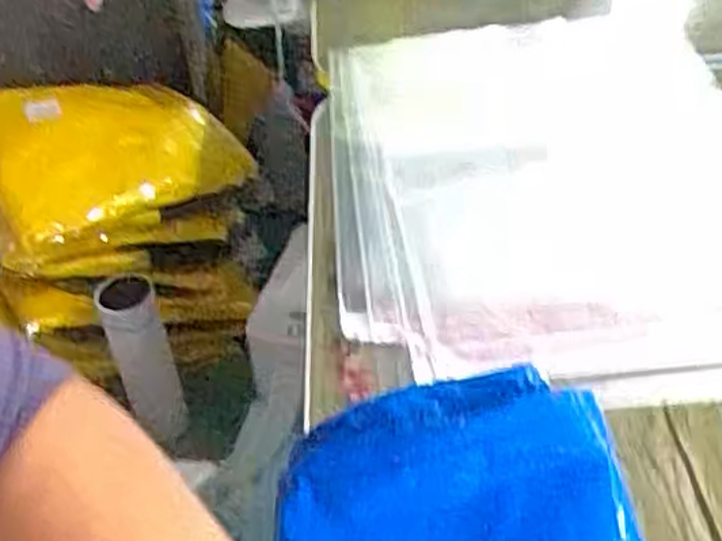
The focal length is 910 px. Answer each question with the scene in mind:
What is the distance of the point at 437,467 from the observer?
41.8cm

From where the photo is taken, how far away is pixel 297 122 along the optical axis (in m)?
1.16

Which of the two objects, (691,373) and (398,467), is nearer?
(398,467)

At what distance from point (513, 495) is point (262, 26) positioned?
74.4cm

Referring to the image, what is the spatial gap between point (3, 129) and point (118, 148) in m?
0.12

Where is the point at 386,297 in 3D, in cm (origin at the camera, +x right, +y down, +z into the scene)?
(1.7, 1.8, 60.5)

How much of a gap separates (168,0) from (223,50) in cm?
9.3

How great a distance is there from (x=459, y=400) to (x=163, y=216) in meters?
0.61

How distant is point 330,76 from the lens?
0.80 meters

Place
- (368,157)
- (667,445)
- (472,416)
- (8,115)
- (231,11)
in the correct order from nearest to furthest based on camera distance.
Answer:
(472,416) → (667,445) → (368,157) → (8,115) → (231,11)

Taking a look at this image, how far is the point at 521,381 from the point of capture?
1.392ft

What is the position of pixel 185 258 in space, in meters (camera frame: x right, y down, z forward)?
(-0.208, -0.014, 1.069)

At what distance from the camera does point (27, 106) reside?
3.141 feet

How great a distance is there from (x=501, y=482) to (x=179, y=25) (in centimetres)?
91.5

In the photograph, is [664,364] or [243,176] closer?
[664,364]

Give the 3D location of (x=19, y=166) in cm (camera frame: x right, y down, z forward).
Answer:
(-36.6, -11.2, 96.6)

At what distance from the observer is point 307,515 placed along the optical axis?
441 mm

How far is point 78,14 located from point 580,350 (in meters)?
0.78

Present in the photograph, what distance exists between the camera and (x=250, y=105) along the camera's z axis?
120.0 cm

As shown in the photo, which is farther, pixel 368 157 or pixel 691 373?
pixel 368 157

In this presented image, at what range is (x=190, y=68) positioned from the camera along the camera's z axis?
1.21m

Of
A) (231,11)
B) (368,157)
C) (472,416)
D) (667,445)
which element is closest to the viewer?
(472,416)

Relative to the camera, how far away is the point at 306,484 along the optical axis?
44.7 centimetres
